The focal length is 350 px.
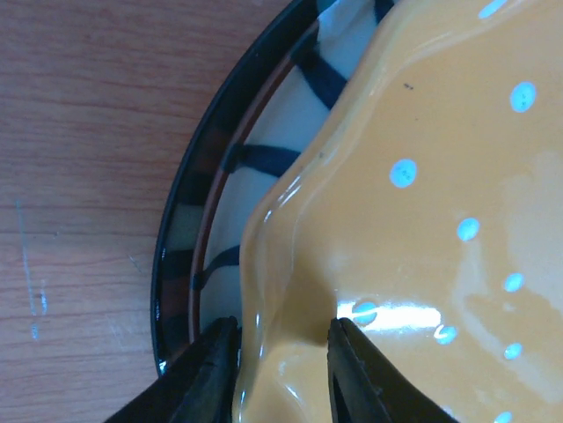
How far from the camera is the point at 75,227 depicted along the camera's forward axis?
104mm

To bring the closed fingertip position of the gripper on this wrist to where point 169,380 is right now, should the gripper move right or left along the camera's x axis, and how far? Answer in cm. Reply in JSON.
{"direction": "left", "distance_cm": 2.1}

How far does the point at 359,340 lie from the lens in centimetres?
7.6

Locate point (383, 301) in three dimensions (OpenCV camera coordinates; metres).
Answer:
(0.039, 0.033, 0.127)

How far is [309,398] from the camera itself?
0.378ft

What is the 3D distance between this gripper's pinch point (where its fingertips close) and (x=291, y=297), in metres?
0.017

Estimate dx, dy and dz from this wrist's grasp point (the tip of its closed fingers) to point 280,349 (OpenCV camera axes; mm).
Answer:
(-1, 8, 13)

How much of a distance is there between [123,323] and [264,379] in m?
0.051

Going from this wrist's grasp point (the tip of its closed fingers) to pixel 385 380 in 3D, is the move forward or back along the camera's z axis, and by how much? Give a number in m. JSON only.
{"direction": "back", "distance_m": 0.035}

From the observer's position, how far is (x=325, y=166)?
11.0 cm

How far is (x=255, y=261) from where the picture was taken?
10.4 cm

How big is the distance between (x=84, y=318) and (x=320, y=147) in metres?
0.095

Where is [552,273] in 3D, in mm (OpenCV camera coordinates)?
(121, 27, 151)

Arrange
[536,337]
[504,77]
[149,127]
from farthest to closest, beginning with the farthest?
[536,337] > [504,77] > [149,127]

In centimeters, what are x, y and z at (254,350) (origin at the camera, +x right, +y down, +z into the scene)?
(-0.7, 4.2, 10.4)

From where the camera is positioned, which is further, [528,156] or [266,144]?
[528,156]

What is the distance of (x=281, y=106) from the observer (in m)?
0.099

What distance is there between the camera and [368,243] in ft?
0.399

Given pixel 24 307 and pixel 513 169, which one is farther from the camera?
pixel 513 169

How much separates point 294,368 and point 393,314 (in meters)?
0.044

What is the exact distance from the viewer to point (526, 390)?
0.521ft

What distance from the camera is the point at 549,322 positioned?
0.157m

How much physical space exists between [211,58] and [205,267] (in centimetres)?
6.1

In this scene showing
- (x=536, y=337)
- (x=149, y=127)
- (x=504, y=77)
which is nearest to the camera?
(x=149, y=127)

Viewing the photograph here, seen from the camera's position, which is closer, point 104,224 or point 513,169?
point 104,224

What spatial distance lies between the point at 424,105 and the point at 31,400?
0.168 meters

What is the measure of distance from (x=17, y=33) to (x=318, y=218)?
9.6 centimetres
